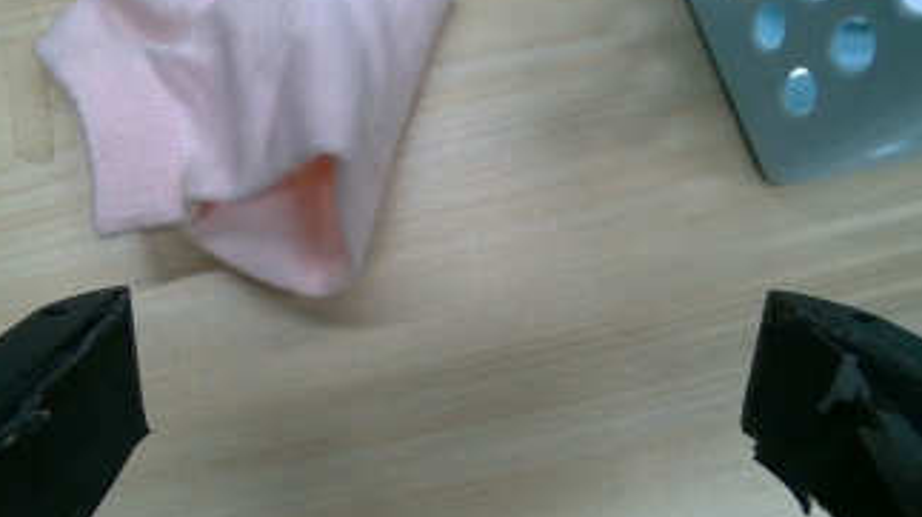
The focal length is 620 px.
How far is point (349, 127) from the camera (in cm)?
11.4
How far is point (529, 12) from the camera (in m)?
0.153
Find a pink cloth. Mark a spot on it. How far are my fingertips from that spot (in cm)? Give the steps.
Where the fingertips would meet: pixel (438, 318), depth ≈ 11.4 cm
Pink cloth: pixel (241, 69), depth ≈ 11.9 cm
Forward = object depth - fingertip depth = 11.9 - 11.4 = 0.5 cm
Right of the fingertips ≈ -3.7 cm
Down from the fingertips ≈ -4.7 cm
Total distance = sqrt(forward^2 + right^2 + down^2) = sqrt(0.5^2 + (-3.7)^2 + (-4.7)^2) = 6.0 cm
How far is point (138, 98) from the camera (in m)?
0.132
